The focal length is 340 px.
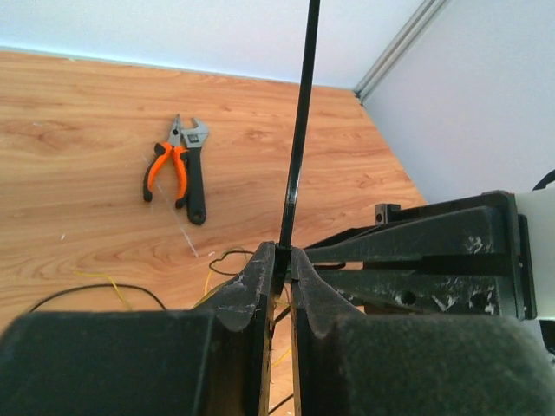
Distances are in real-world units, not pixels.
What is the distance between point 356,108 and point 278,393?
0.81 meters

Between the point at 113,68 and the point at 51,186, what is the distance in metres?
0.24

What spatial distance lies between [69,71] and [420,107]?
2.339ft

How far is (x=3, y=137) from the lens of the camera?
15.34 inches

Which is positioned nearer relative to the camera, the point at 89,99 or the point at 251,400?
the point at 251,400

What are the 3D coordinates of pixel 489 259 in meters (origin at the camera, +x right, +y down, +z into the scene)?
(0.095, 0.022, 0.153)

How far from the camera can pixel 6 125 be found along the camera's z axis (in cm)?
39.9

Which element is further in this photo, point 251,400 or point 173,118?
point 173,118

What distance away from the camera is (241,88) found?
2.157ft

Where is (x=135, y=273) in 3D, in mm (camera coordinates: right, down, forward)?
(-165, 70, 378)

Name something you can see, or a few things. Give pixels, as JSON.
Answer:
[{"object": "zip tie", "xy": [299, 130]}]

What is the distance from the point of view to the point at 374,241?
178 millimetres

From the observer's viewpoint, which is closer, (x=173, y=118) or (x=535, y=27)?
(x=173, y=118)

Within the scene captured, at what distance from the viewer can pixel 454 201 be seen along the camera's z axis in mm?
179

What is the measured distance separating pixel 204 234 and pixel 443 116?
615 millimetres

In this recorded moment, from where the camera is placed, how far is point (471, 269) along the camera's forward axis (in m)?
0.16

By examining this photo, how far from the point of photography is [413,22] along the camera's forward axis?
774mm

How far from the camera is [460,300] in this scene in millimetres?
154
